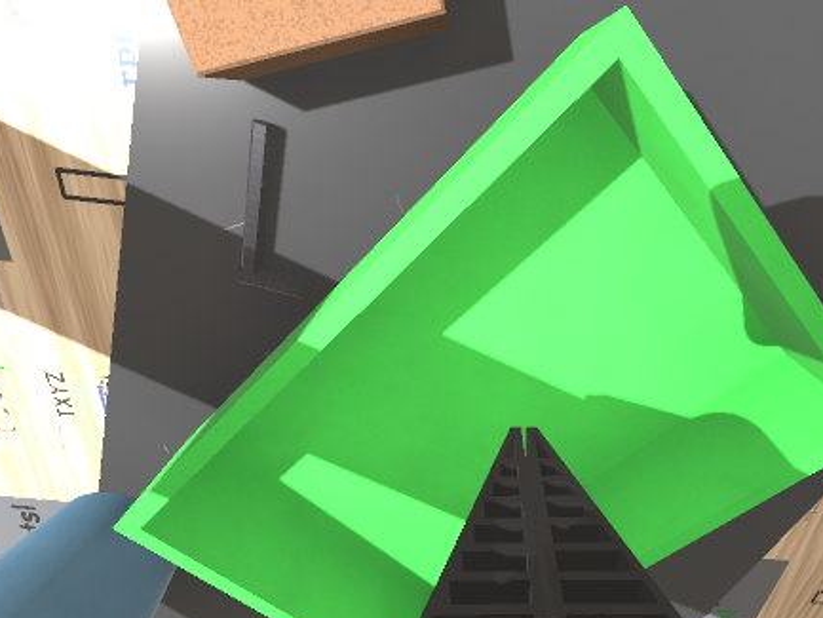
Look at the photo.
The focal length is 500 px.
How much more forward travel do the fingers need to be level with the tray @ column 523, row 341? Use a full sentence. The axial distance from the jaws to the tray is 45 mm.
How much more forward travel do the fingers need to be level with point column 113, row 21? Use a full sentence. The axial distance from the jaws to point column 113, row 21 is 48 mm.
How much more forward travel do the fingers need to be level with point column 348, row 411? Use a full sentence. The axial distance from the jaws to point column 348, row 411 is 44 mm.
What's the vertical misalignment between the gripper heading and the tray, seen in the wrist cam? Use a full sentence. To bring the jaws onto the tray vertically in the wrist view, the gripper should travel 10 mm up.
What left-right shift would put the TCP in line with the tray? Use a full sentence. The arm's lateral step to align the jaws with the tray is 3 mm to the right.
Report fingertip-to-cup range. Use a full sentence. The distance from the fingertips to the cup is 161 mm.
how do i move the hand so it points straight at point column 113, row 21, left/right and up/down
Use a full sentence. To center point column 113, row 21 on the tool axis, the gripper moves 112 mm to the left and 104 mm up.
